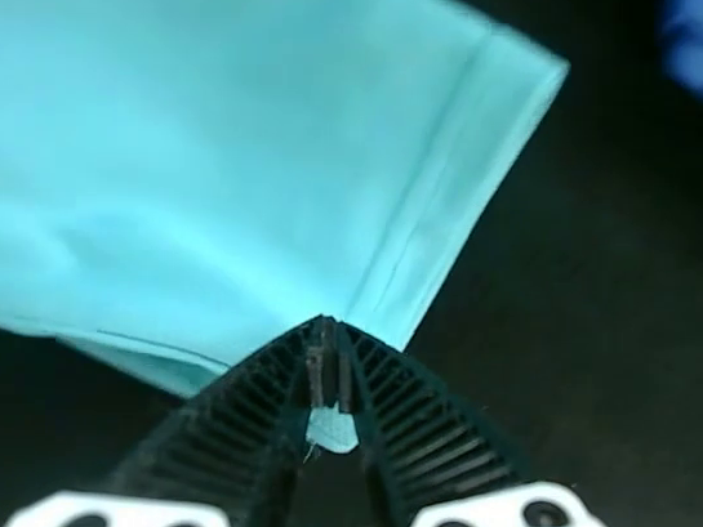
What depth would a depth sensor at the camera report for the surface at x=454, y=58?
About 184mm.

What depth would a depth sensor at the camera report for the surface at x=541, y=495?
About 80mm.

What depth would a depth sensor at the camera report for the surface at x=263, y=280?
About 180mm.

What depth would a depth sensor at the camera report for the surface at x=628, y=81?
About 185mm.

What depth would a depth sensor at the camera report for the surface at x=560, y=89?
About 185mm.

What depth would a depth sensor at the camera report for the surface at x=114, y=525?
About 76mm.

